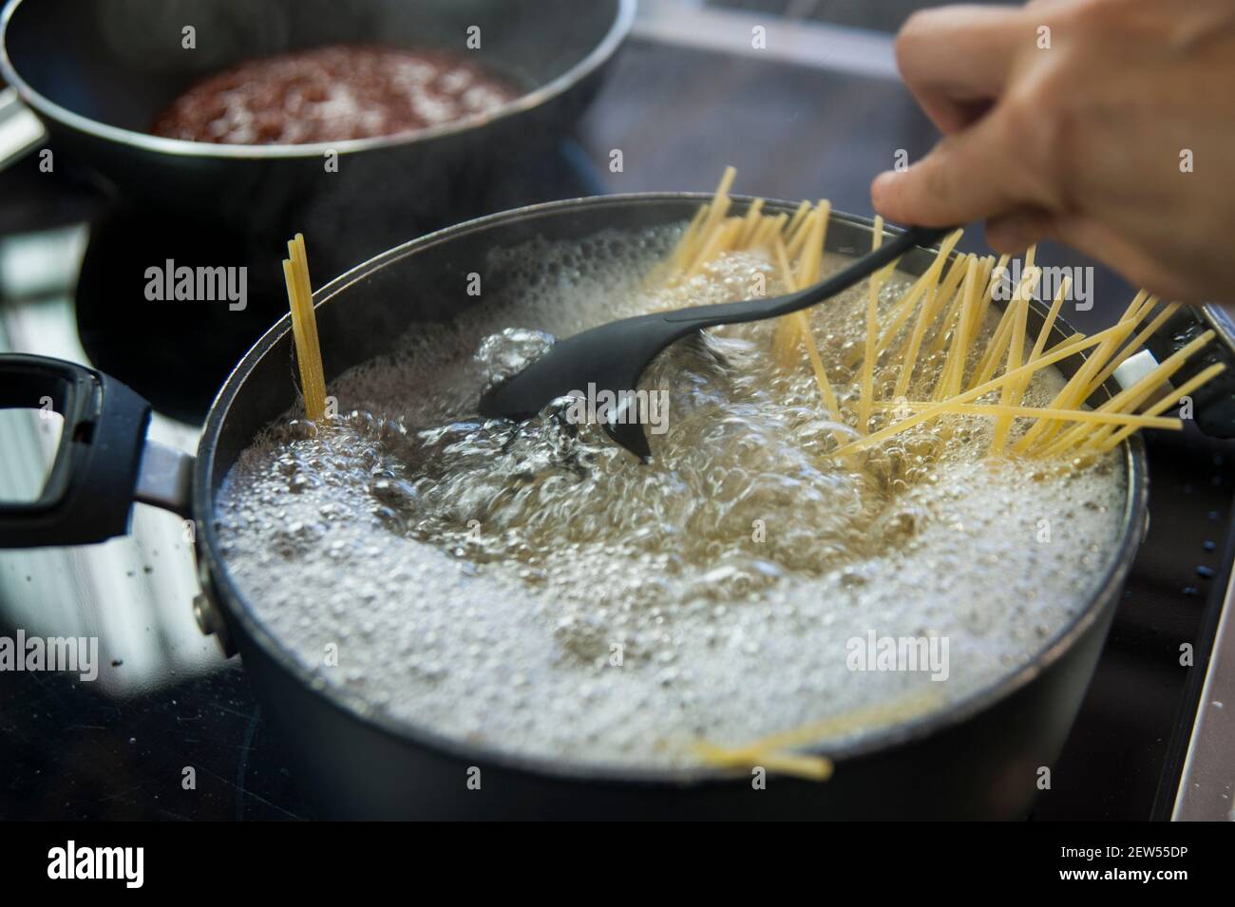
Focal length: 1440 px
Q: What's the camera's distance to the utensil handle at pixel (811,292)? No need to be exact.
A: 16 in
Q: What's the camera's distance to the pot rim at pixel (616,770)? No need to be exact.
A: 12 in
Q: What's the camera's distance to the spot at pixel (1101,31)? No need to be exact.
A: 12 in
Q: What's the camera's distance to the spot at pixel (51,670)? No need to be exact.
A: 18 in
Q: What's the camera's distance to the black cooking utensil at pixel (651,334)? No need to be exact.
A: 17 in
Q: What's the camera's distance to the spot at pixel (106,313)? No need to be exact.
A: 23 in
